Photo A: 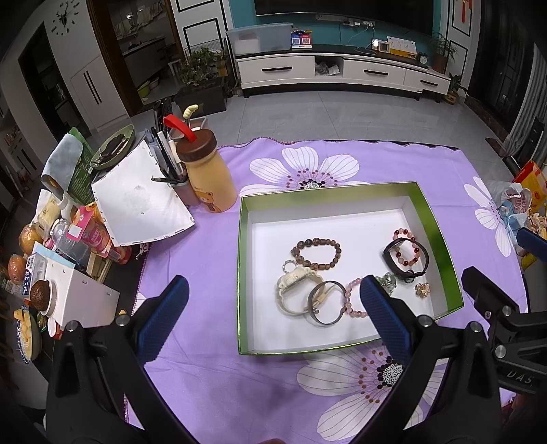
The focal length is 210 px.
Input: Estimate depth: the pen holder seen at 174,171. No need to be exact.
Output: 35 cm.
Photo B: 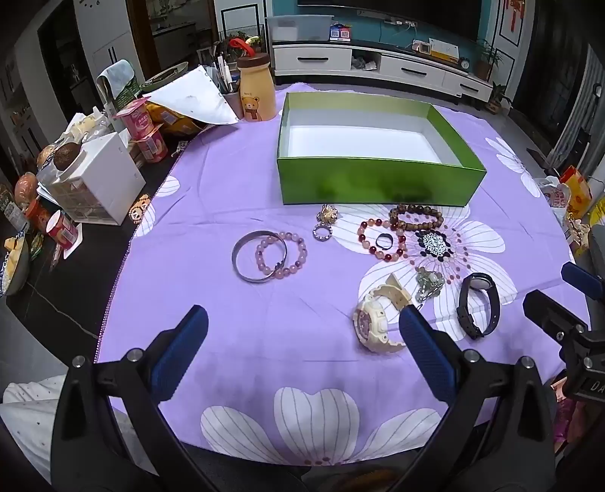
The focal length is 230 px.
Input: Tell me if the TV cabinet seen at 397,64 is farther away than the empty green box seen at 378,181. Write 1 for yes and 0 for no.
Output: 1
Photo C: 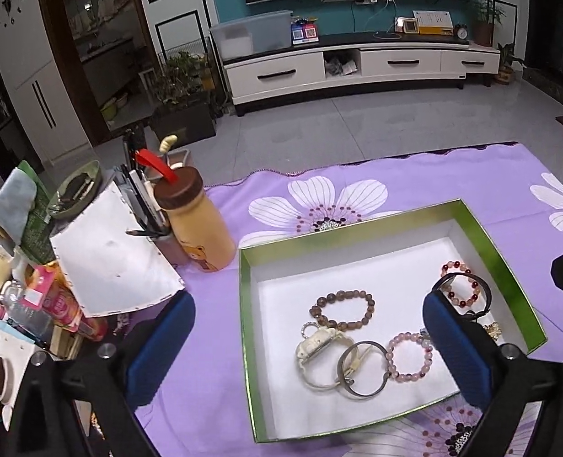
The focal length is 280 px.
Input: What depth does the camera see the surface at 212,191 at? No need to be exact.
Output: 51 cm.
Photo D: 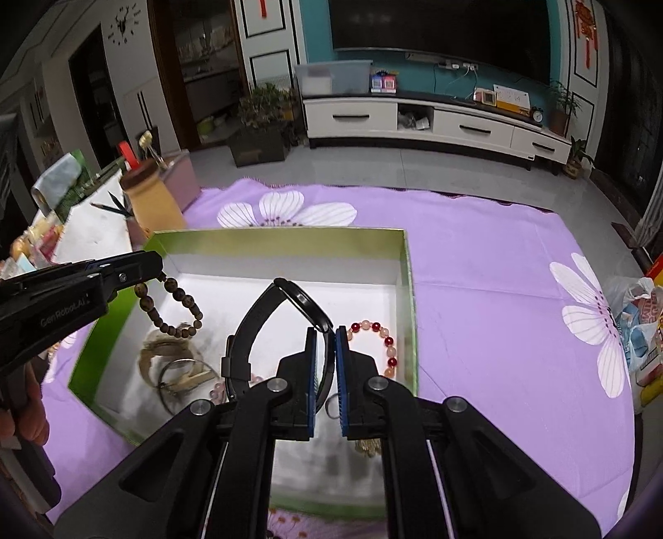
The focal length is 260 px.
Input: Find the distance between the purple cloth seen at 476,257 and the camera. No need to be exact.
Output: 27 cm.
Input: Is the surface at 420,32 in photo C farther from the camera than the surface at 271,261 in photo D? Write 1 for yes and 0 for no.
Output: 1
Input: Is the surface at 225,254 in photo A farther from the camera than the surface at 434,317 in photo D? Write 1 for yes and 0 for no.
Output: 1
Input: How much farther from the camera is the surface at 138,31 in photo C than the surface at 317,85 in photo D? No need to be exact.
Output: 133 cm.
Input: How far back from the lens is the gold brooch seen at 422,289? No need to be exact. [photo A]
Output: 24 cm.
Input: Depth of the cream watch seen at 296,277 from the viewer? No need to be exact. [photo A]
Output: 25 cm.
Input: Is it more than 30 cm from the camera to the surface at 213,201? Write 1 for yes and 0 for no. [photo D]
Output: 1
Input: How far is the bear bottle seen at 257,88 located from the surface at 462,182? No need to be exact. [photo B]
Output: 38 cm.
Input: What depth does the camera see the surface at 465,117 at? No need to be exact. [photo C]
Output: 134 cm.
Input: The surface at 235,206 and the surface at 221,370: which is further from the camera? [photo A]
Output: The surface at 235,206.
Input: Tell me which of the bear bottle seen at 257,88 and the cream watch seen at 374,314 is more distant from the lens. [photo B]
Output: The bear bottle.
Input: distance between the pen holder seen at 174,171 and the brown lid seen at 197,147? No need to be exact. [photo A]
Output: 12 cm.
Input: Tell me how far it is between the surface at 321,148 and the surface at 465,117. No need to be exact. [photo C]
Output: 96 cm.
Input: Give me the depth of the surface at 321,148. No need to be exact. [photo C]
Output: 133 cm.
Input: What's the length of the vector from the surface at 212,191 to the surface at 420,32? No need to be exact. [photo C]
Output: 200 cm.
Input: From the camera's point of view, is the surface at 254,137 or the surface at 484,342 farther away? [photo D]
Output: The surface at 254,137.
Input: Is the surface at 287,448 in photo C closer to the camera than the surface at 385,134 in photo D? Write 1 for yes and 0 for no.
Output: 1
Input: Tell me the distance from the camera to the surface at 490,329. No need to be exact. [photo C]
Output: 23 cm.
